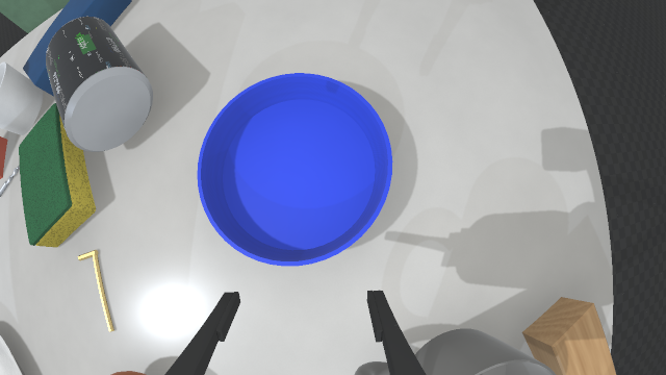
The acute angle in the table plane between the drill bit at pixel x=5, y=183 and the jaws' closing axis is 29°.
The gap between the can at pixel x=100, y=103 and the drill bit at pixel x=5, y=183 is 0.13 m.
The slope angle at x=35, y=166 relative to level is 0°.
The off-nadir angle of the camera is 12°.
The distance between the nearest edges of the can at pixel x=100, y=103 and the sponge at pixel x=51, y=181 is 0.01 m.
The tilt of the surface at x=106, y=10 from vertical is 0°.
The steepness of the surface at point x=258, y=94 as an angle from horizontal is 74°.
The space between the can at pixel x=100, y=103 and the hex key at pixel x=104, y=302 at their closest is 0.08 m.
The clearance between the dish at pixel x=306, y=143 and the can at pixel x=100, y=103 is 0.07 m.
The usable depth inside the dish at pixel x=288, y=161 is 0.02 m.
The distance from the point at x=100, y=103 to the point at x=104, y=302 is 0.15 m.
